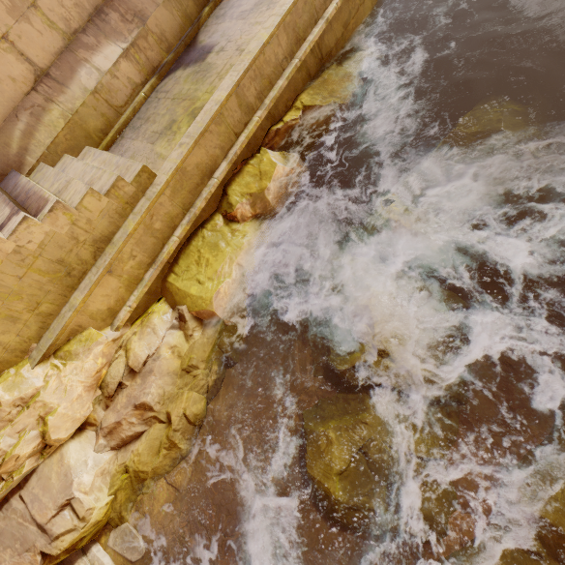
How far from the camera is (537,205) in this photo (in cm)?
413

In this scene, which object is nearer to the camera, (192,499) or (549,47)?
(192,499)

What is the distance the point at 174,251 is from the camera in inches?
203

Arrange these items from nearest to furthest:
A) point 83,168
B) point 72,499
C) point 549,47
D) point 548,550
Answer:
point 548,550 → point 72,499 → point 83,168 → point 549,47

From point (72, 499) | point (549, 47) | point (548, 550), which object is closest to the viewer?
point (548, 550)

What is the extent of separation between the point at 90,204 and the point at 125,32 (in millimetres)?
3827

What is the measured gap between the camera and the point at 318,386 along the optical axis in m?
4.29

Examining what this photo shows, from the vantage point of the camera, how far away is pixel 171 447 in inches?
171

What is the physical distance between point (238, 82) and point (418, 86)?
153 inches

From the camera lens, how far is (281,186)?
554 cm

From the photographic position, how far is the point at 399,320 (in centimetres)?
404

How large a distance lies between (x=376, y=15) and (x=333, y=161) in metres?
3.64

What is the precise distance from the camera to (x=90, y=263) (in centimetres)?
439

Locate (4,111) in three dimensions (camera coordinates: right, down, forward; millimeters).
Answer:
(-4622, -2840, 4945)

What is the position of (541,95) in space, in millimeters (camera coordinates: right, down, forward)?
(3981, -2891, 4771)

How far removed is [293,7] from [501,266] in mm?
5247

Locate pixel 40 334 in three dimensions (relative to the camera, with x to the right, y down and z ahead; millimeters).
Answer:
(-3371, 714, 4250)

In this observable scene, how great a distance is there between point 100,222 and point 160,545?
14.4 feet

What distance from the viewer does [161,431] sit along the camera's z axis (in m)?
4.50

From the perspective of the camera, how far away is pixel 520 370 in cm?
355

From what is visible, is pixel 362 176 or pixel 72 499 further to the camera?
pixel 362 176

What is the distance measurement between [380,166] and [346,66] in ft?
7.61

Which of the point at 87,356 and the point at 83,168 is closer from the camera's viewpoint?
the point at 87,356
